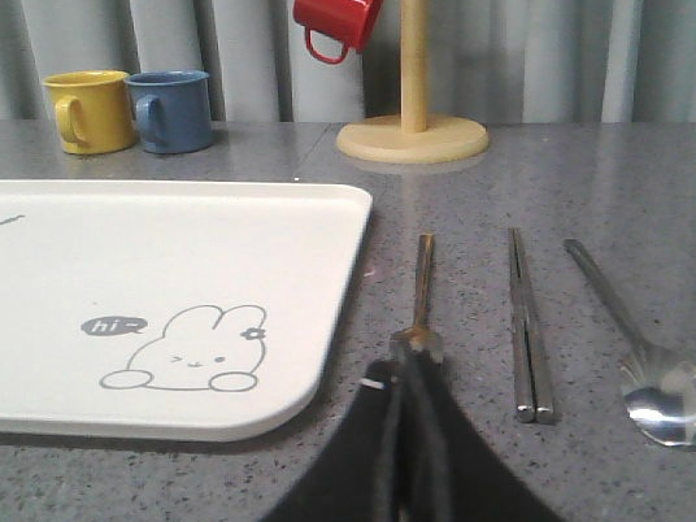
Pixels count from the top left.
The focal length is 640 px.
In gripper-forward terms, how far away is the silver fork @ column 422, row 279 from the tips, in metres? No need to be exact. 0.23 metres
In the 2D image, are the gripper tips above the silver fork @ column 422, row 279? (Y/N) N
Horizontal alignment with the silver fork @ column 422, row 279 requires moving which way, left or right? right
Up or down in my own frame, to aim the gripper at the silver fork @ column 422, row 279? down
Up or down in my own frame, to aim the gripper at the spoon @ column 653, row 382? down
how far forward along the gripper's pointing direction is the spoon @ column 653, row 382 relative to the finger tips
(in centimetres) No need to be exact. 13 centimetres
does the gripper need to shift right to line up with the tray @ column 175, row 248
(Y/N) N
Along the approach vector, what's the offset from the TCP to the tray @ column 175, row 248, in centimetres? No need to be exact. 27 centimetres
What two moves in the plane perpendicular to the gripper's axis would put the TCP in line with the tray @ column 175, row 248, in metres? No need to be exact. left by 0.14 metres, then down by 0.08 metres
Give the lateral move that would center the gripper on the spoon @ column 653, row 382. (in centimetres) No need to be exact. right by 11 centimetres
